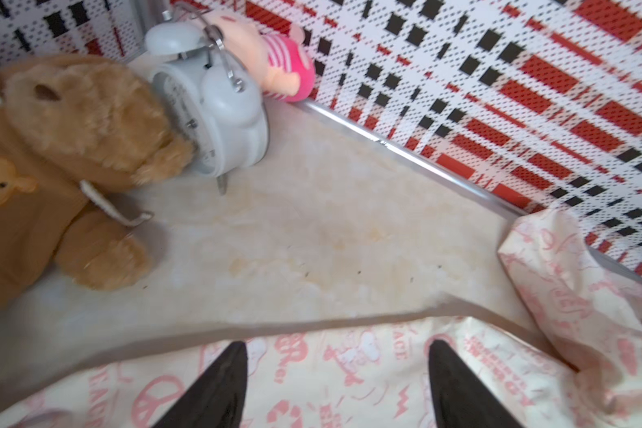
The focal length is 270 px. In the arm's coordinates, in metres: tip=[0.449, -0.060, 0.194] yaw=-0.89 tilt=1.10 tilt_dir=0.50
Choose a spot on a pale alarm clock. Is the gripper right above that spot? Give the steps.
Pale alarm clock: at (212, 115)
Spot straight below the gripper: (270, 382)
Offset right in the picture ≈ -0.081 m
Offset up in the picture ≈ 0.166 m
Picture right, in the arm's axes = (cos(yaw), sin(yaw)) = (cos(-0.89), sin(-0.89)) = (0.629, -0.777)
Picture up, in the arm's axes = (-sin(yaw), cos(yaw)) = (0.777, 0.629)
Move = offset right * picture right + offset up * picture up = -0.081 * (0.629, -0.777) + 0.166 * (0.777, 0.629) = (0.078, 0.167) m
New position = tip + move = (0.449, -0.060) + (0.078, 0.167) = (0.527, 0.107) m
Distance to move = sqrt(0.078^2 + 0.167^2) = 0.184 m
Lined up (within 0.02 m)? 0.184 >= 0.02, so no
